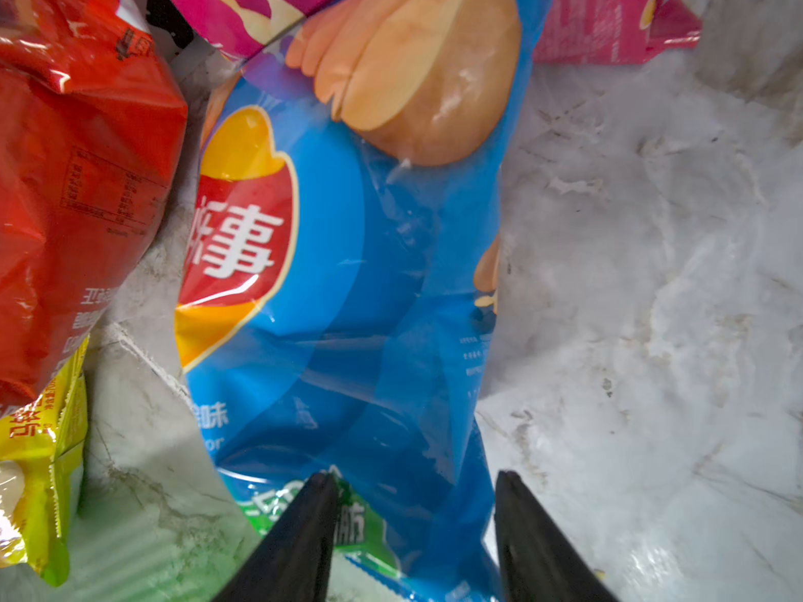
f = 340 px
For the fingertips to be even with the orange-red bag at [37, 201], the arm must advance 2.9 in.
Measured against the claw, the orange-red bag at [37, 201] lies left.
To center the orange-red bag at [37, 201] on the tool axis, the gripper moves 6.0 in to the left and 2.3 in up.
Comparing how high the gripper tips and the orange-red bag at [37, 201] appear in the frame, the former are lower.
